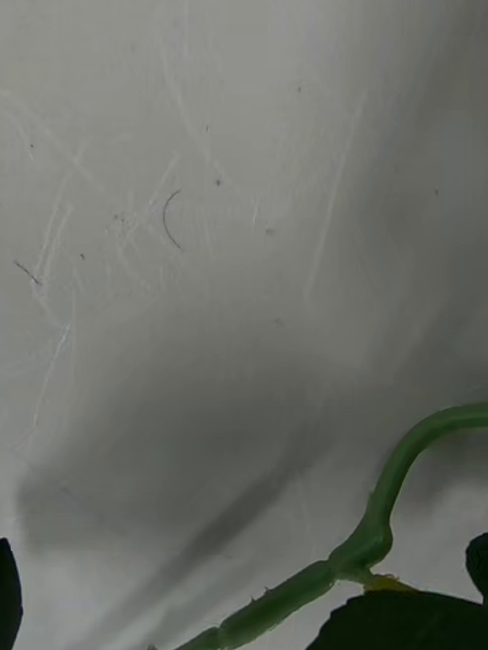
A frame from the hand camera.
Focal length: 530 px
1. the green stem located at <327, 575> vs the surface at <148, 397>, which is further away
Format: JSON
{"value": "green stem located at <327, 575>"}
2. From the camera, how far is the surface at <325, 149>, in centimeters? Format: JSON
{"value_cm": 9}
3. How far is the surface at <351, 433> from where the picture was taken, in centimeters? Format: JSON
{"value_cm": 11}
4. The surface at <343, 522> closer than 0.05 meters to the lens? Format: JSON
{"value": false}
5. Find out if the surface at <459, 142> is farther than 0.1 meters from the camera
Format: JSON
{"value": false}
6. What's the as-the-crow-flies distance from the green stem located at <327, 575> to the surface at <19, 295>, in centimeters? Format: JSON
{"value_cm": 9}
